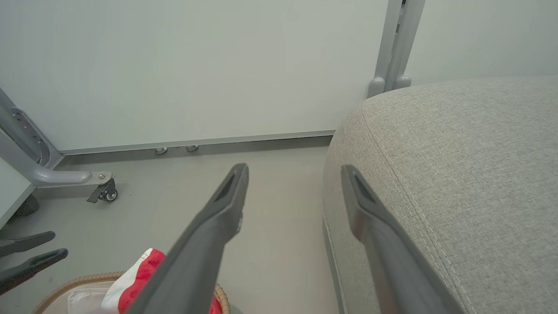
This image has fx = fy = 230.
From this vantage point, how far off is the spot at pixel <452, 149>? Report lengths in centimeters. 21.6 cm.
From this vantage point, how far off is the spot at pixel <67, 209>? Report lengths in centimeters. 63.8 cm.
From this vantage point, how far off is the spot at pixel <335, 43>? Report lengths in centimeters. 51.4 cm.
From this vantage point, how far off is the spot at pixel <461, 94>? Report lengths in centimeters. 27.6 cm.
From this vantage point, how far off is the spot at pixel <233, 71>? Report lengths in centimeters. 55.4 cm.
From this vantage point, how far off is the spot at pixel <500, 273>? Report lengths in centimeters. 14.4 cm.
